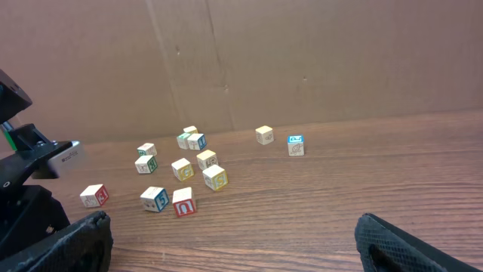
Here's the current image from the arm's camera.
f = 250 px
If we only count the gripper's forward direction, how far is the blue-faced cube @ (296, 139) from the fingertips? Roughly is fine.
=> 0.36 meters
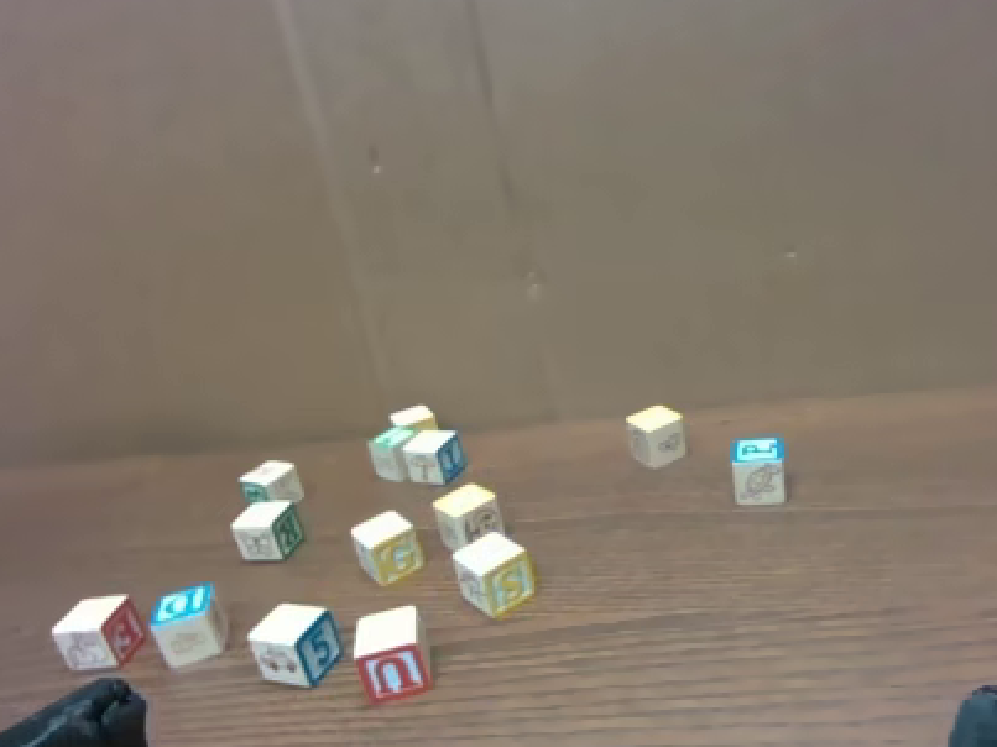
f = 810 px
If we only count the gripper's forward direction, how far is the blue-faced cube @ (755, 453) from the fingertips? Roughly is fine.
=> 0.36 meters
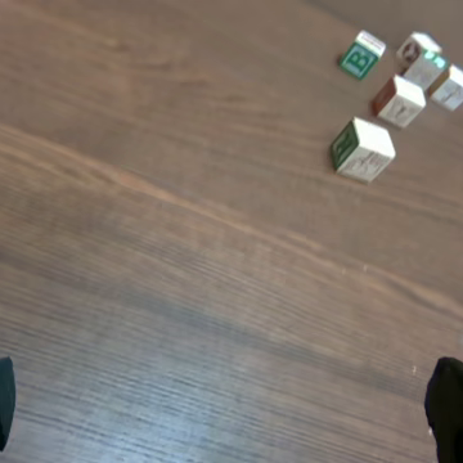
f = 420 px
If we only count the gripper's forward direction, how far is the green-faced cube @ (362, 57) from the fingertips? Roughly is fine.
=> 0.37 meters
